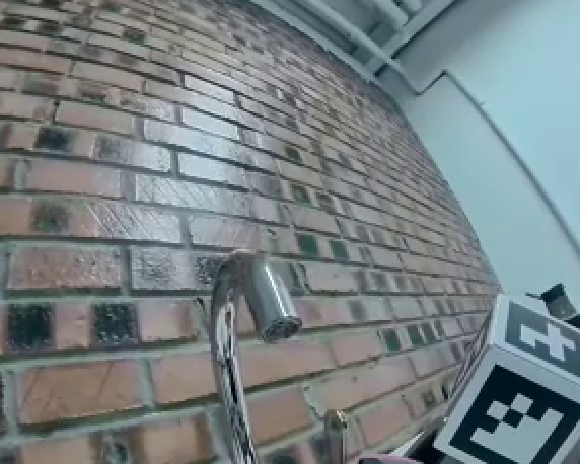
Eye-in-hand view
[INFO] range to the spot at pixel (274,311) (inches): 5.7
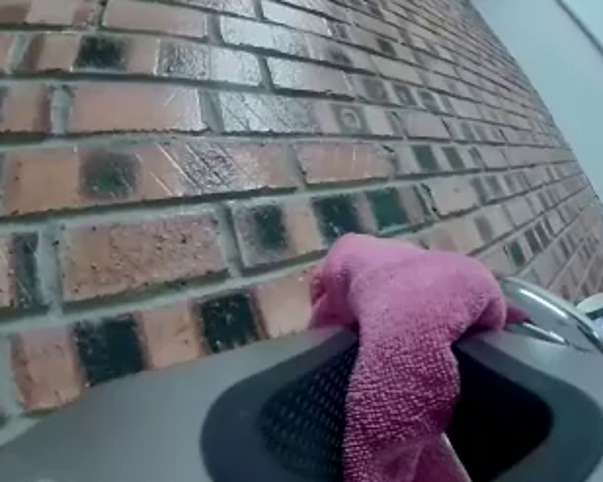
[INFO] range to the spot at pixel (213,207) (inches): 9.3
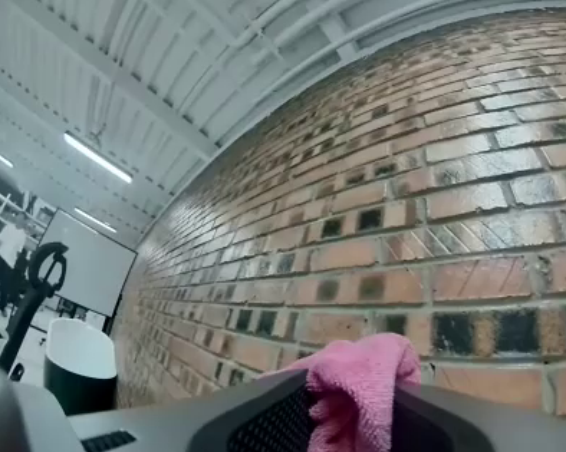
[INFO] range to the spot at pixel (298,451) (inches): 2.8
